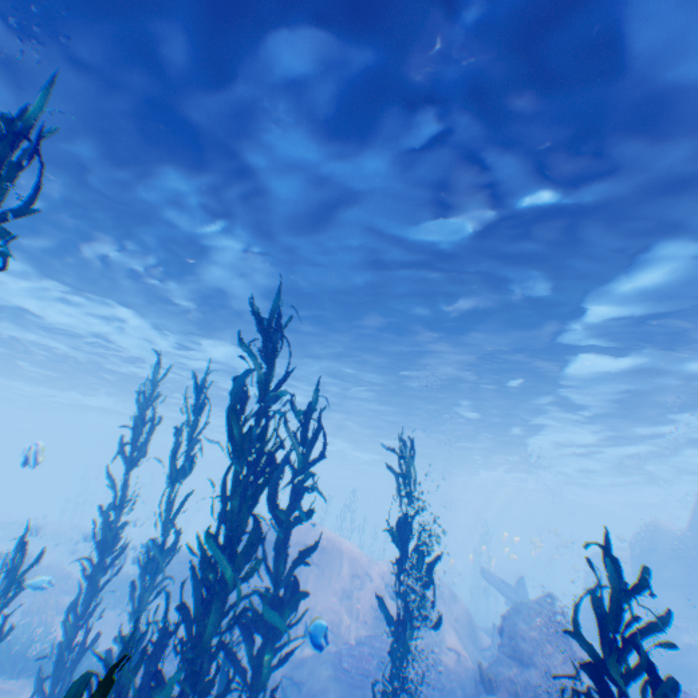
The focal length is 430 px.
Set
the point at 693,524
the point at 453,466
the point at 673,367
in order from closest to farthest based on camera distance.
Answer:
the point at 673,367 → the point at 693,524 → the point at 453,466

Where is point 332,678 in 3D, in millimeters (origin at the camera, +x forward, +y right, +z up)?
(13317, -482, -10268)

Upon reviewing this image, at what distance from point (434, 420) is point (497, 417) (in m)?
4.44

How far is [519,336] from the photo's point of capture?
15.0m

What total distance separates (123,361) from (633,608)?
30.9m

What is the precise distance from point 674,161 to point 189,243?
38.6 feet

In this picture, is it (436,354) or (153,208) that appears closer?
(153,208)

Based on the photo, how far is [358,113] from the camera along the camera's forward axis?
7754 millimetres

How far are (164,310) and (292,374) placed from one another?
7.93 m

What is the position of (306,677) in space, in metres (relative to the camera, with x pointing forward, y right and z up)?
(13.63, -1.34, -10.45)

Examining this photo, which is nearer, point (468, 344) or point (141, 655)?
point (141, 655)

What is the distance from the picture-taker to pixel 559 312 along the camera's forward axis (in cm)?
1306

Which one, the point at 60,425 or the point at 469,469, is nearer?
the point at 469,469

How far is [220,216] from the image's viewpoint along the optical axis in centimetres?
1131

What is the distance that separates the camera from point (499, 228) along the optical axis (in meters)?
9.97

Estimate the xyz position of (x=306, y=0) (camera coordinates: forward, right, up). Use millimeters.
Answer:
(6190, -606, 4994)

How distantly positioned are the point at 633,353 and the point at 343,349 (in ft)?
36.0

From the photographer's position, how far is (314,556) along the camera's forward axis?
57.3 feet

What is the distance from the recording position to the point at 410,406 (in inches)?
1030

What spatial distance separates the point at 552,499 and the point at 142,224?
220ft

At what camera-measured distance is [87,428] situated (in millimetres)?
68986

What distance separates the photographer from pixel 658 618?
151 inches

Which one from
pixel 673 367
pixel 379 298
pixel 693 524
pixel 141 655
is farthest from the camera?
pixel 693 524
